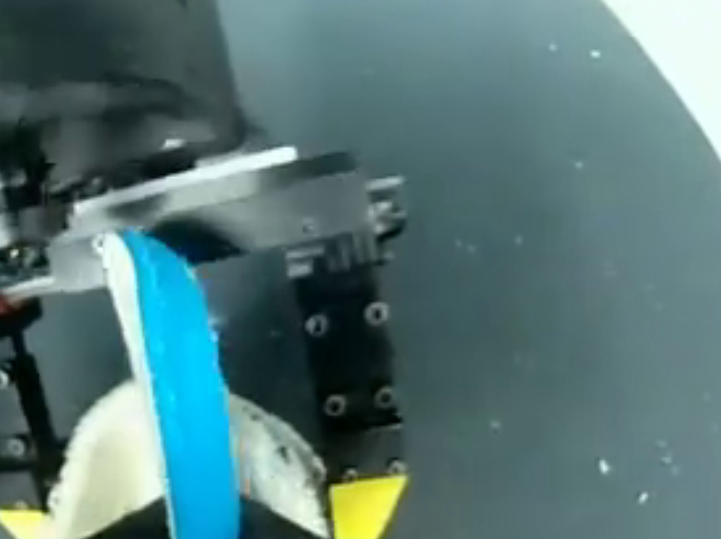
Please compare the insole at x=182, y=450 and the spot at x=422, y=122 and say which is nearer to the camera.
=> insole at x=182, y=450
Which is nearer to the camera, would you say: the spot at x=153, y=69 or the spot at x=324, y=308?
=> spot at x=153, y=69
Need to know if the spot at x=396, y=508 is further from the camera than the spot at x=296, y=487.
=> Yes
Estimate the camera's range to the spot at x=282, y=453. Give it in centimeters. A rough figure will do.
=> 13
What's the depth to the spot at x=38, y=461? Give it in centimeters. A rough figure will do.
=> 13
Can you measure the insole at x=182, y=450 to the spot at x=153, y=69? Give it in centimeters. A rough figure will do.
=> 6
